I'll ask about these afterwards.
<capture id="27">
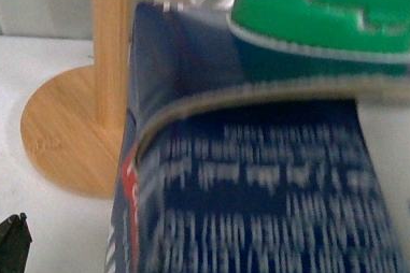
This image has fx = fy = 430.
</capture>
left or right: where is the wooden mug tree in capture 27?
left
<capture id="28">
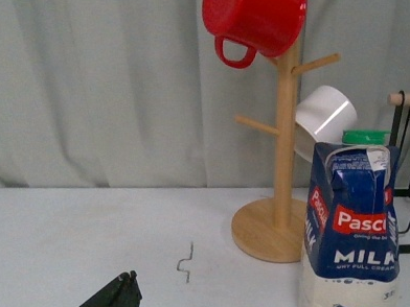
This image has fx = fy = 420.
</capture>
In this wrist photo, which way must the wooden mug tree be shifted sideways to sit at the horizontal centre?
left
